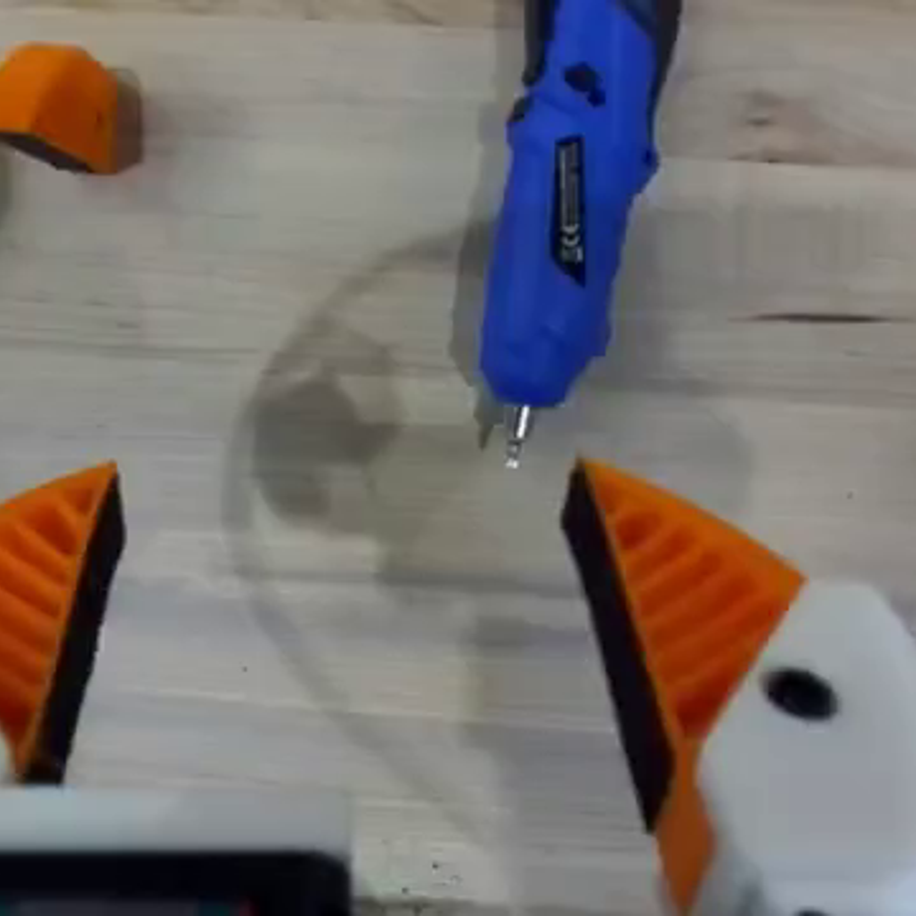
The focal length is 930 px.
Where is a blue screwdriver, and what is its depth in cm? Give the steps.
Pixel: (583, 166)
Opposite edges: (498, 219), (624, 238)
Apparent size = √((624 - 498)² + (238 - 219)²) = 127 px
Actual size ≈ 4.5 cm
Depth = focal length × actual size / apparent size = 930 × 4.5 / 127 = 33.0 cm
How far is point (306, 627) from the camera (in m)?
0.399
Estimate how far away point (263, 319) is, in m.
0.382
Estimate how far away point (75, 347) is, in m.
0.389
